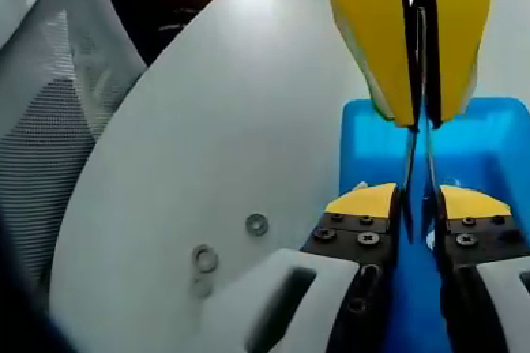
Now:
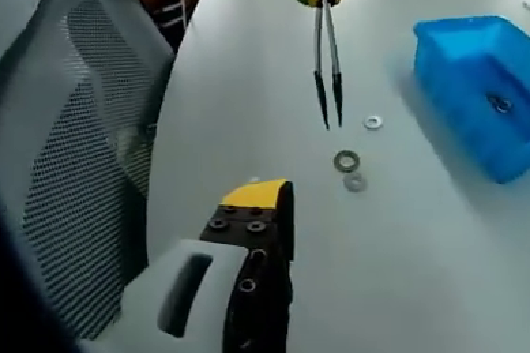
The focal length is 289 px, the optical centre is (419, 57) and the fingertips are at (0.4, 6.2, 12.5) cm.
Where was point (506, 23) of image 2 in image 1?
[521, 111]
